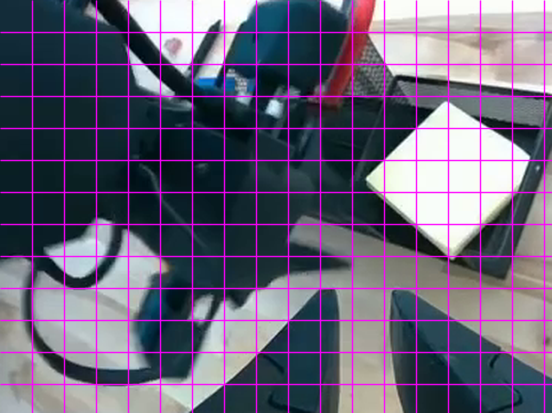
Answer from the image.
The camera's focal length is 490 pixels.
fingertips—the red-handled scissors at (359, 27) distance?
18.4 cm.
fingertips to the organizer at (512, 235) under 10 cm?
no
